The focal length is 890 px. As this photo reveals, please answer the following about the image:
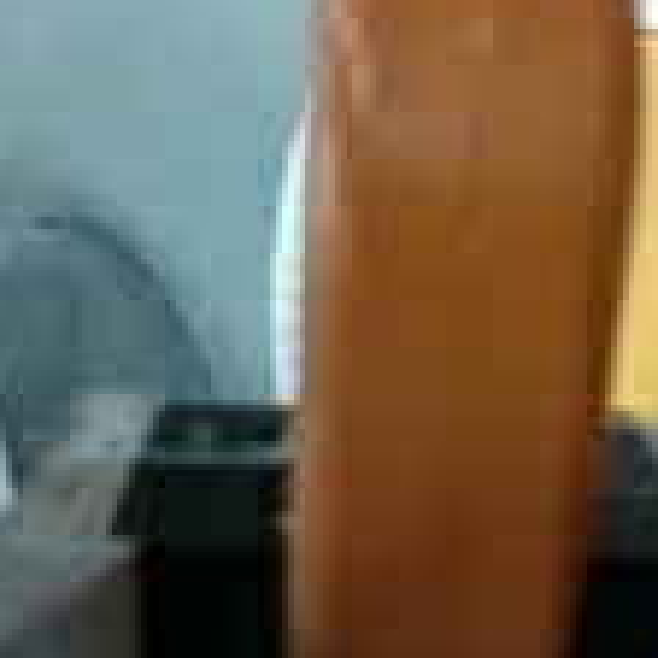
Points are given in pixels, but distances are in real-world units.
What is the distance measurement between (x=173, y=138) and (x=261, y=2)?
5.8 cm

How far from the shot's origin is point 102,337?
0.304m

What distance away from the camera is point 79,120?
347mm

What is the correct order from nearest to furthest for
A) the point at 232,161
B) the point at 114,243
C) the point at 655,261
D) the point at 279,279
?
the point at 655,261
the point at 279,279
the point at 232,161
the point at 114,243

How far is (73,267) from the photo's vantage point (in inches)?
12.95

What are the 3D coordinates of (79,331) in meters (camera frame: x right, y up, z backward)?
(-0.085, -0.001, -0.306)

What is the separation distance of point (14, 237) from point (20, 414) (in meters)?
0.087

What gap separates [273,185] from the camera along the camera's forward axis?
0.270 meters

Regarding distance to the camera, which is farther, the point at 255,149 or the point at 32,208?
the point at 32,208

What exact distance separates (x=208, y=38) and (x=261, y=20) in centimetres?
2.5

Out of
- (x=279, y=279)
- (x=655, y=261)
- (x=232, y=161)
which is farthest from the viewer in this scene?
(x=232, y=161)

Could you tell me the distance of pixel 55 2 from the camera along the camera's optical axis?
352 millimetres

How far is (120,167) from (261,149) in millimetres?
80

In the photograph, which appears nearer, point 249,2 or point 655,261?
point 655,261

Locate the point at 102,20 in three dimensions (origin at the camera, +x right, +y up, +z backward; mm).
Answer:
(-80, 110, -328)

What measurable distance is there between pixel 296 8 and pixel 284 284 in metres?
0.081

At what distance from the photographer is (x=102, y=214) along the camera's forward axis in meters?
0.342

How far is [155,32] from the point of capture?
1.000 ft

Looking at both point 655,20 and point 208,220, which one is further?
point 208,220

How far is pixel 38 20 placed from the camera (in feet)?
1.190

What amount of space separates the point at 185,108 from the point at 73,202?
0.083 metres

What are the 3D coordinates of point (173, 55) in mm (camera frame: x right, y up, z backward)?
(-51, 90, -299)

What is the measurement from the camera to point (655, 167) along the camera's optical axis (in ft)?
0.528
